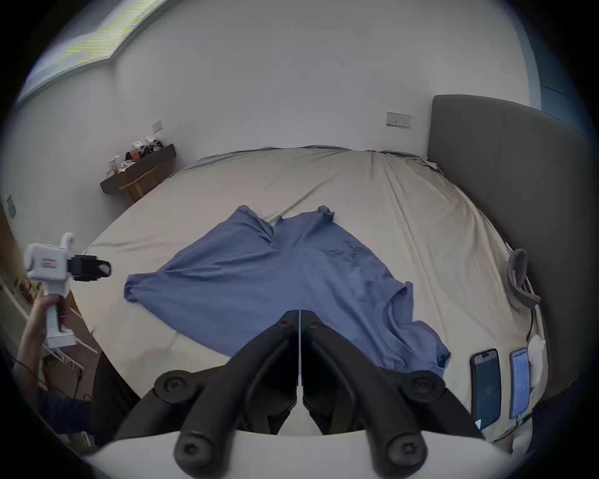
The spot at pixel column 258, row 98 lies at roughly 999 mm from the camera.
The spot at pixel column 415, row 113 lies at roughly 847 mm from the camera.
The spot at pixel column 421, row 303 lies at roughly 275 mm from the camera.
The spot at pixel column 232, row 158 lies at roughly 1189 mm from the camera.
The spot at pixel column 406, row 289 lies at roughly 301 mm from the camera.
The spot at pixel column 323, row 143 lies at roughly 1172 mm from the camera.
